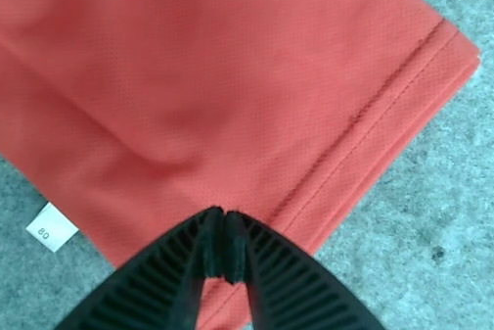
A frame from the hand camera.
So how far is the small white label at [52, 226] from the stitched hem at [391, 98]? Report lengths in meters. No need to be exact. 0.14 meters
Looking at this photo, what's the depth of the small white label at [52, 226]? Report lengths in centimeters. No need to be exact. 17 centimeters
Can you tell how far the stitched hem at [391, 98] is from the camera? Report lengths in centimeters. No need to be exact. 17 centimeters
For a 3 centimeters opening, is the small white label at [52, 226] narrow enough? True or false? true
